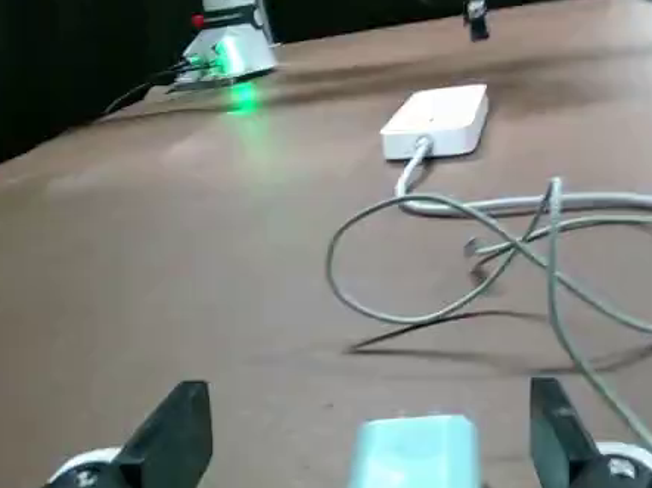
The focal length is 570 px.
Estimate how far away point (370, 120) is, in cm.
71.8
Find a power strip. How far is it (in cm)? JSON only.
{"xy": [449, 115], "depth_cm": 55.2}
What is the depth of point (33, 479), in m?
0.231
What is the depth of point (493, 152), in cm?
52.3
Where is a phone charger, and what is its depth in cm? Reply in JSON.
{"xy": [415, 484], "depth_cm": 17.0}
